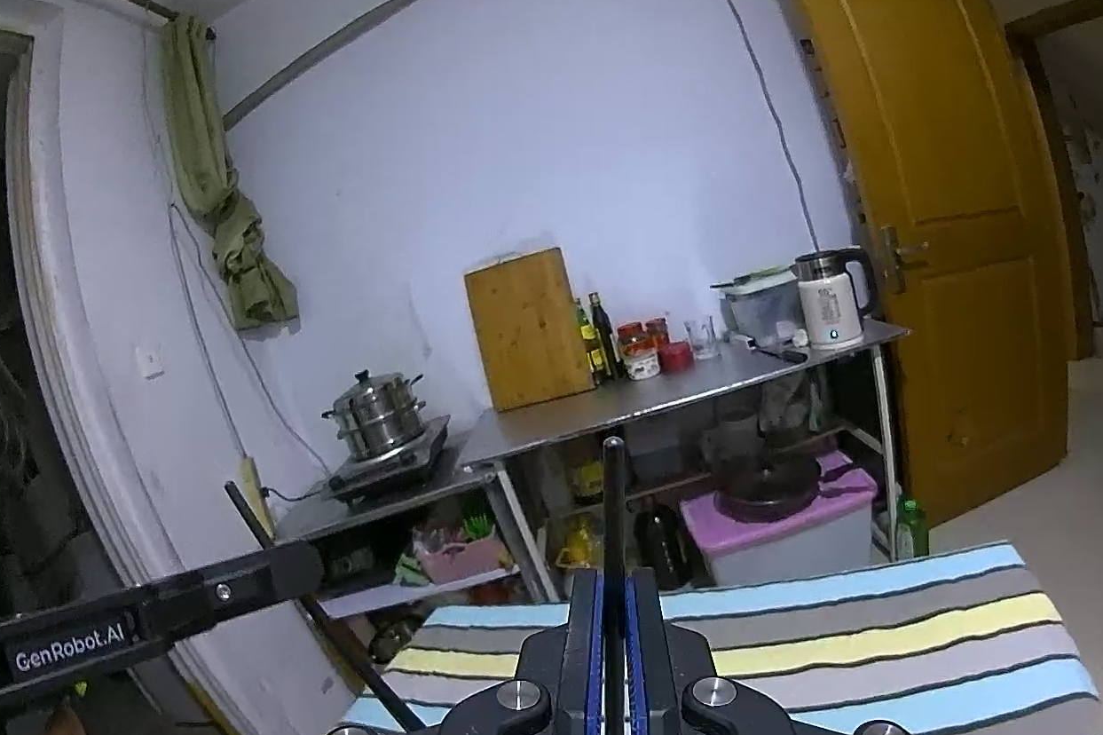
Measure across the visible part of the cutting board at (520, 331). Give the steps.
Real size ≈ 31.9 cm
Opposite edges: (476, 343), (577, 317)
Size in pixels = sqrt((577 - 476)^2 + (343 - 317)^2) = 104 px
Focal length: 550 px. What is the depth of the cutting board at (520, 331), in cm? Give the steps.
Distance = focal length * real size / size in pixels = 550 * 31.9 / 104 = 168.7 cm
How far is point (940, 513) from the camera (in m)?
1.534
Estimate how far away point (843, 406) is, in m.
1.619
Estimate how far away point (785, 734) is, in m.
0.067
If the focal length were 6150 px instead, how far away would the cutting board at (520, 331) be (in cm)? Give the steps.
Distance = focal length * real size / size in pixels = 6150 * 31.9 / 104 = 1886.4 cm
